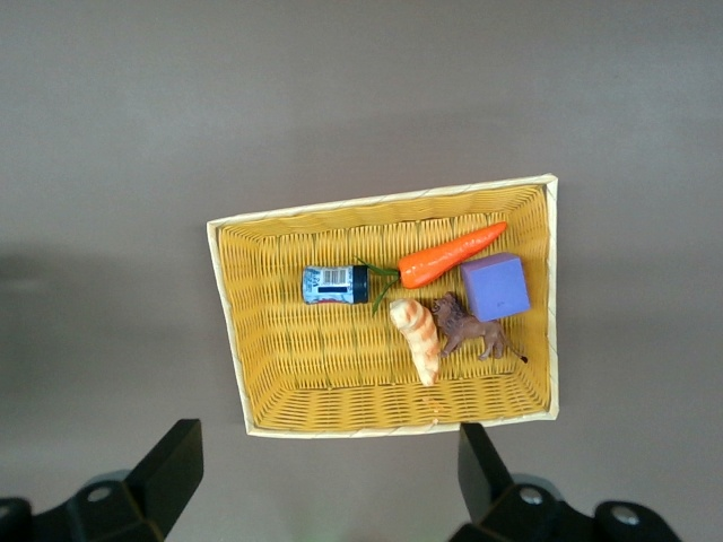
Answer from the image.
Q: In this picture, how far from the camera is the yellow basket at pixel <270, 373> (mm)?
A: 587
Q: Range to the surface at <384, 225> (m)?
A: 0.541
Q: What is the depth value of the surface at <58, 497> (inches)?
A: 25.8
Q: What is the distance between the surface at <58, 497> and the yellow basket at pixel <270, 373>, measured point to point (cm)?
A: 40.0
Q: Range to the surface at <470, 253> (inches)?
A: 20.8
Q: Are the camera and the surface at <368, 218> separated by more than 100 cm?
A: no
